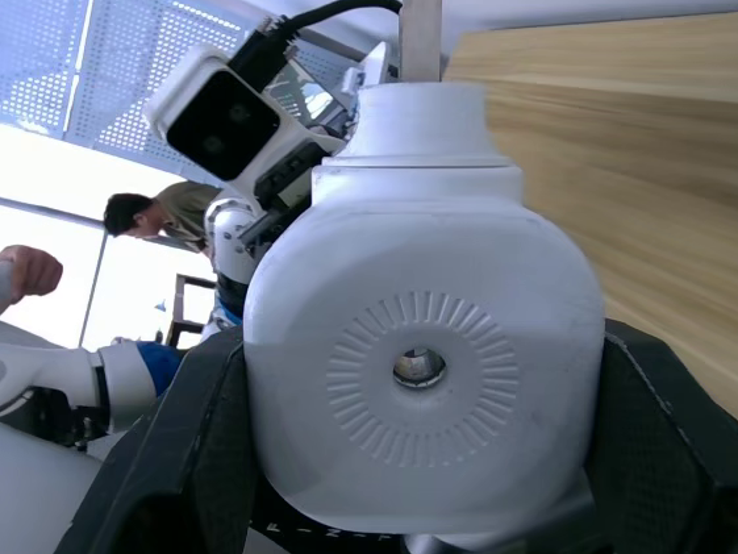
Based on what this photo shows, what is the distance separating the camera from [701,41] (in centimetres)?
31.4

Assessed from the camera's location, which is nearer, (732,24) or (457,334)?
(457,334)

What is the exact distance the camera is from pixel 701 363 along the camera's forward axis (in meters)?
0.264

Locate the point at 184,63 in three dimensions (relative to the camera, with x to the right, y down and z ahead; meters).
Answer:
(-0.076, -0.088, 0.212)

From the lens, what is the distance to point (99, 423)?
13.83 inches

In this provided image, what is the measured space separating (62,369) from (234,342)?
13.03 inches

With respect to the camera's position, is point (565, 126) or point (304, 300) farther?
point (565, 126)

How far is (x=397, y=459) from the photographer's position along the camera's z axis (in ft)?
0.273

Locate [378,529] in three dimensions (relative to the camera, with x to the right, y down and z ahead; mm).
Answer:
(2, 43, 87)

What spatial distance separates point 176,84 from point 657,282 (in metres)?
0.275

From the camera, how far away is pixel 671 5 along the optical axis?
1.199ft

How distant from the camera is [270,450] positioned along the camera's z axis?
0.083m

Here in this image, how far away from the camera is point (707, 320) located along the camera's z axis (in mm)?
268

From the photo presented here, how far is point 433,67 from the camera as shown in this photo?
92 millimetres

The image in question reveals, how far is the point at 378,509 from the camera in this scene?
85mm

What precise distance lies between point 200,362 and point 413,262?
3.5 centimetres

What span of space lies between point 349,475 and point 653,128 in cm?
33.5

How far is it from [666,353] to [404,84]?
5.6 cm

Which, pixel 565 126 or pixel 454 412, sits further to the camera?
pixel 565 126

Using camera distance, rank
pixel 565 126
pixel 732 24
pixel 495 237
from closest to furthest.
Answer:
pixel 495 237, pixel 732 24, pixel 565 126

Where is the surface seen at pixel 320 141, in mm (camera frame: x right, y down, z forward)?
(-21, -59, 227)

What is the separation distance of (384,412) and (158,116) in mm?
177

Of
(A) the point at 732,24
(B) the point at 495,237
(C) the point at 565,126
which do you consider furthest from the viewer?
(C) the point at 565,126
